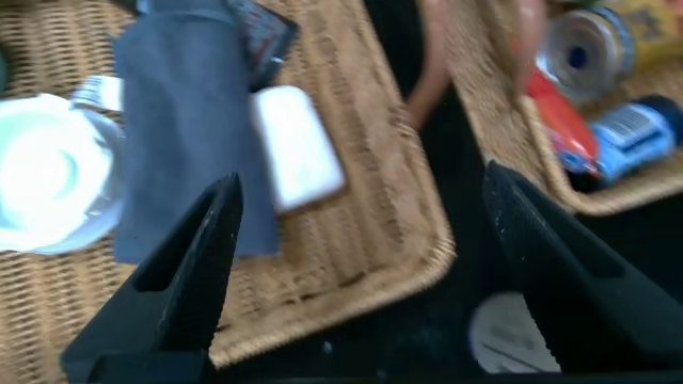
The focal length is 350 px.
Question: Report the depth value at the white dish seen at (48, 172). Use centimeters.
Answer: 22.4

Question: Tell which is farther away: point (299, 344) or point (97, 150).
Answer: point (299, 344)

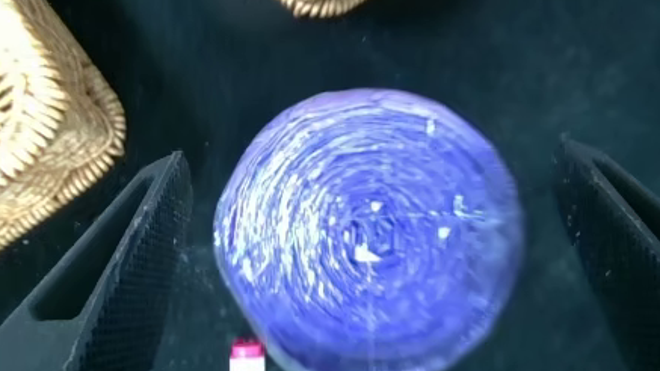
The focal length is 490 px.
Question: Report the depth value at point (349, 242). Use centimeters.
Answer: 9.6

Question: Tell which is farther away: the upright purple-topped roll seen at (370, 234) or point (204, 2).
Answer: point (204, 2)

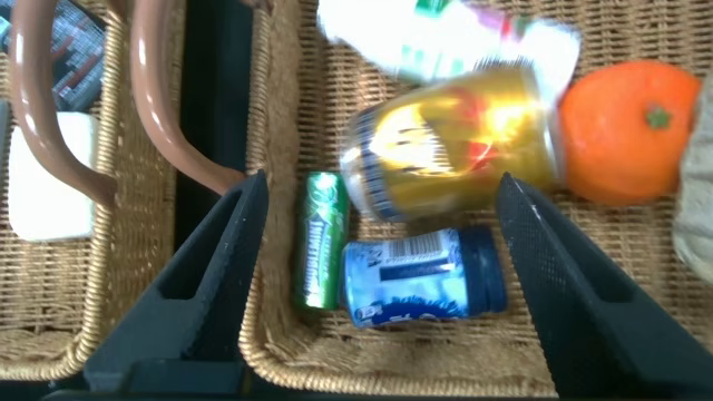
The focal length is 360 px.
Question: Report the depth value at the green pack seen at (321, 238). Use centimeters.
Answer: 22.3

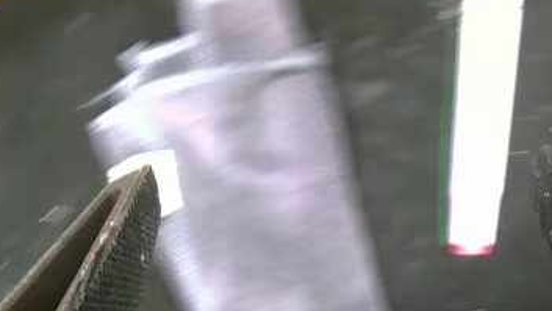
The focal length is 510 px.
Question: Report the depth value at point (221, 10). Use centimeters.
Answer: 22.1

